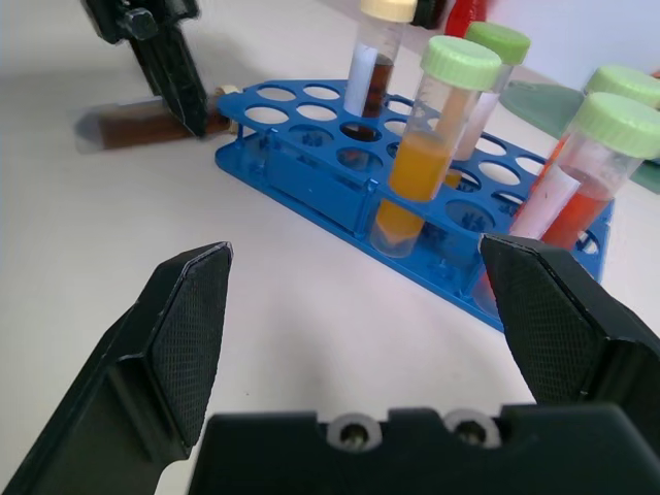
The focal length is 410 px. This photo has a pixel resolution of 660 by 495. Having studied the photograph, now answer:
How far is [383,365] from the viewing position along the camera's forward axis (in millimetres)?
193

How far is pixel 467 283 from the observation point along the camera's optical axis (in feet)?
0.747

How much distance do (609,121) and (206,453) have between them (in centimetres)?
17.5

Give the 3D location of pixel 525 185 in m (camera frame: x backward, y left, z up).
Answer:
(-0.252, -0.124, 0.040)

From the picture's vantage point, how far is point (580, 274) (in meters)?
0.073

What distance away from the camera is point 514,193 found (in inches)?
9.58

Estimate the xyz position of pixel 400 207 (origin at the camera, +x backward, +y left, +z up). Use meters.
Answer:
(-0.224, -0.041, 0.023)

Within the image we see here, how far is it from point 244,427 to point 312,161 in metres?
0.207

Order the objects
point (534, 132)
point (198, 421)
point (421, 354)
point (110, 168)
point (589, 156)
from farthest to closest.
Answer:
point (534, 132) → point (110, 168) → point (421, 354) → point (589, 156) → point (198, 421)

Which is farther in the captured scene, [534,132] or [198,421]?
[534,132]

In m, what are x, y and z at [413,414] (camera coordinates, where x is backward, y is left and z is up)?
(-0.053, -0.011, -0.021)

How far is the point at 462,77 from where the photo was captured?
0.170 meters

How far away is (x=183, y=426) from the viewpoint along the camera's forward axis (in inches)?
2.77

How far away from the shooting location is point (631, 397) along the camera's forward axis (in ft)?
0.200

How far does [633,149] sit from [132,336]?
7.04 inches

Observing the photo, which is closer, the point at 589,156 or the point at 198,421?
the point at 198,421

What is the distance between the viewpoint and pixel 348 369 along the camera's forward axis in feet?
0.614

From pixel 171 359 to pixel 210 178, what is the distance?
0.223 metres

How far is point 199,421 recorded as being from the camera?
77 mm

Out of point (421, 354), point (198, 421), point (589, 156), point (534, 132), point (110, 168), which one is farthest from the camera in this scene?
point (534, 132)

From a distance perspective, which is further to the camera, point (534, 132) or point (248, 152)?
point (534, 132)

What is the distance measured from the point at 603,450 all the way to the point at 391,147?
240 mm

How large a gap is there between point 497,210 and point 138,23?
0.218 meters
